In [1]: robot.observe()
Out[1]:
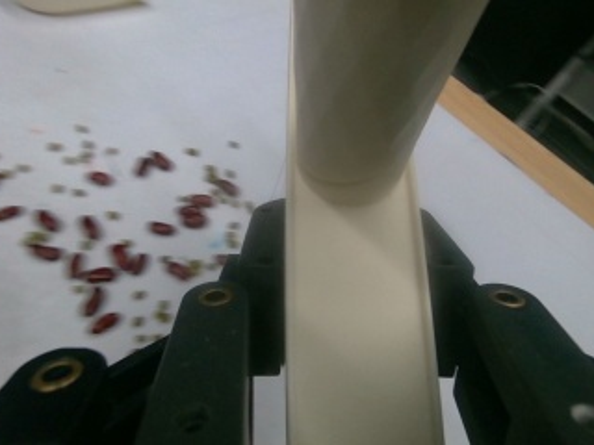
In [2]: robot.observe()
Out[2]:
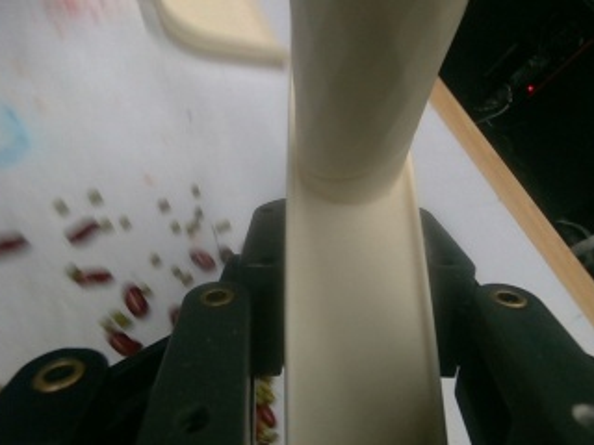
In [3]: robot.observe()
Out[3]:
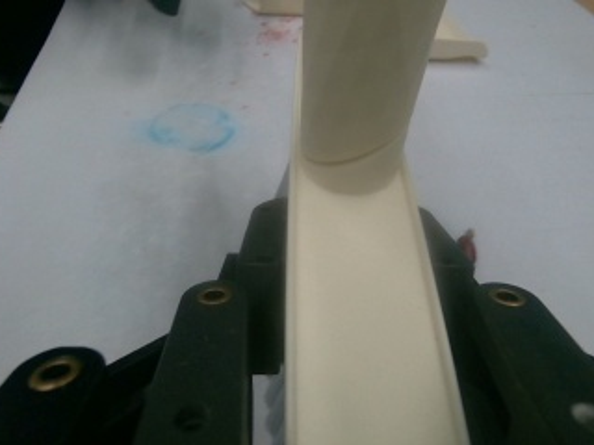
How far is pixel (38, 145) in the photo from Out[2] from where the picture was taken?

0.209 meters

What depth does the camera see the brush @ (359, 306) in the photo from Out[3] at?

0.076 meters

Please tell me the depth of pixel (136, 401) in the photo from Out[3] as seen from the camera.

0.065 meters

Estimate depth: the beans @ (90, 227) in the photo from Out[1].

0.230 meters

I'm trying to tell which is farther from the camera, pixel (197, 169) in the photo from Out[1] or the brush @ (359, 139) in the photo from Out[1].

Pixel (197, 169) in the photo from Out[1]

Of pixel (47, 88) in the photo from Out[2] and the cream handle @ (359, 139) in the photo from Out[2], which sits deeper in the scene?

Pixel (47, 88) in the photo from Out[2]

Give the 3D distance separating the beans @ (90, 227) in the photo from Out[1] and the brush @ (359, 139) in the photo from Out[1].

0.200 meters

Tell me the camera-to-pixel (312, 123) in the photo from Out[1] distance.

0.081 meters

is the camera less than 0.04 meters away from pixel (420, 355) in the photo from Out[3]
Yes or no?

No

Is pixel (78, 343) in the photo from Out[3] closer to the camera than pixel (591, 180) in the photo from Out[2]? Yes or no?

Yes

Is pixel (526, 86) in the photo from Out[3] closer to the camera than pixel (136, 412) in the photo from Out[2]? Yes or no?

No

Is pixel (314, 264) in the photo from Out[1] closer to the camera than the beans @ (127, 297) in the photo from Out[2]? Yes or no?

Yes

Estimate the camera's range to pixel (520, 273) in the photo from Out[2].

0.327 meters

